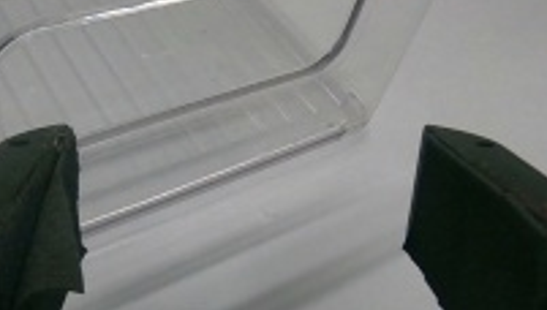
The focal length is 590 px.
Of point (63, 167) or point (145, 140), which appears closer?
point (63, 167)

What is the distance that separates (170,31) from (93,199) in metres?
0.08

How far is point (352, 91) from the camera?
0.18 metres

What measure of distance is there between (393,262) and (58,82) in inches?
4.52

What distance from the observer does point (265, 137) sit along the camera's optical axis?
7.37 inches

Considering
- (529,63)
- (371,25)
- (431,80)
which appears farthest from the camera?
(529,63)

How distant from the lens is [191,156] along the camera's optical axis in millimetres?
176

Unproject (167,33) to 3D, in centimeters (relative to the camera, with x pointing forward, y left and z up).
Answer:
(20.8, 3.7, 4.2)

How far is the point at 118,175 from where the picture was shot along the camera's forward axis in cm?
16.5

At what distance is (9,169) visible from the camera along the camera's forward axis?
0.09 metres

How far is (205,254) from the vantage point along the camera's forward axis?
15.7 centimetres

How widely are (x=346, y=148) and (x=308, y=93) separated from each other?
0.081 ft

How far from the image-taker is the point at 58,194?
0.296 feet

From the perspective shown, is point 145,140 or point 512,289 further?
point 145,140

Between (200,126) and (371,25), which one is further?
(200,126)

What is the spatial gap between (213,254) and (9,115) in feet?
0.24

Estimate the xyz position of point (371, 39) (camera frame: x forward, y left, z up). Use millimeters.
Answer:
(161, -25, 30)

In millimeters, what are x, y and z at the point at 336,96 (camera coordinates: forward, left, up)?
(200, -20, 19)

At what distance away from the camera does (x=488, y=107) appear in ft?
0.73

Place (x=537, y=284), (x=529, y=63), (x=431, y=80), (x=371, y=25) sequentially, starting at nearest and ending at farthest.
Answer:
(x=537, y=284) → (x=371, y=25) → (x=431, y=80) → (x=529, y=63)

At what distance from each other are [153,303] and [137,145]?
51 mm

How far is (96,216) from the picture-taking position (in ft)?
0.51

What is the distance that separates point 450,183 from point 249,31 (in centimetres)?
13.7
